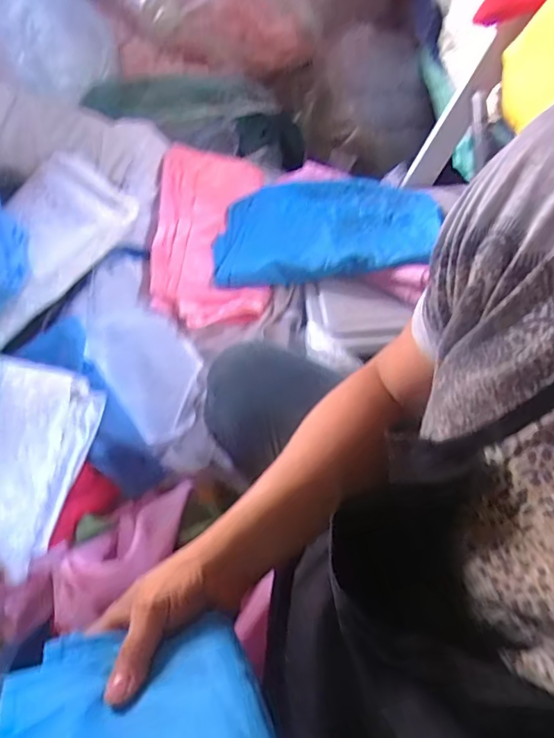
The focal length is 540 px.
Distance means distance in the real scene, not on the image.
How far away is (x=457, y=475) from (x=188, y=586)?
211 mm

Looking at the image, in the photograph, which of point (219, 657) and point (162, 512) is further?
point (162, 512)

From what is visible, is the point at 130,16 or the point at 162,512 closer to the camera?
the point at 162,512

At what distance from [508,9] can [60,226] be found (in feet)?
2.562

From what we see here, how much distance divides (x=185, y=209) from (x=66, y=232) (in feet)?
0.690

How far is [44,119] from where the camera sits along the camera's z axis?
1043 mm

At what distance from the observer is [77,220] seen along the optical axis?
0.898 metres

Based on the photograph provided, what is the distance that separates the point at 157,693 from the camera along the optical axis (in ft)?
1.106

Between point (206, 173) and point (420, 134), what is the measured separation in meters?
0.787

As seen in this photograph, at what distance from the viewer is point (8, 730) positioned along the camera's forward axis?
31.2 cm

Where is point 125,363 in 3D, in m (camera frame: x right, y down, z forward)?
(-0.236, -0.008, 0.841)

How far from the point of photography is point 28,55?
101.2 centimetres

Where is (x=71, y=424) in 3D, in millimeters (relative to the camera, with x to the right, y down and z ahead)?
(-289, 77, 760)

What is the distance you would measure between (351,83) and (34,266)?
2.959ft

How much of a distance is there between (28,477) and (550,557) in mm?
634

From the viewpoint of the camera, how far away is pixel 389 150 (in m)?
1.510

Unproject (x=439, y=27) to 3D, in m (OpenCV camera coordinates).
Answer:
(0.338, -0.712, 1.127)

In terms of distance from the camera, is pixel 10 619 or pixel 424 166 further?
pixel 424 166

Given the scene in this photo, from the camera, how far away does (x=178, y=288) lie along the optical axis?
886mm

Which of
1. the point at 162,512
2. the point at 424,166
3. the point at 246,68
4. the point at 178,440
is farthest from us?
the point at 246,68

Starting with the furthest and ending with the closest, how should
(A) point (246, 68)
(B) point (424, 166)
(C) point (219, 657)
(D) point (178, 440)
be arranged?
(A) point (246, 68)
(B) point (424, 166)
(D) point (178, 440)
(C) point (219, 657)

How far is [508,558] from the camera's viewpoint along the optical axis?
9.72 inches

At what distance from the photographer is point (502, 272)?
0.870ft
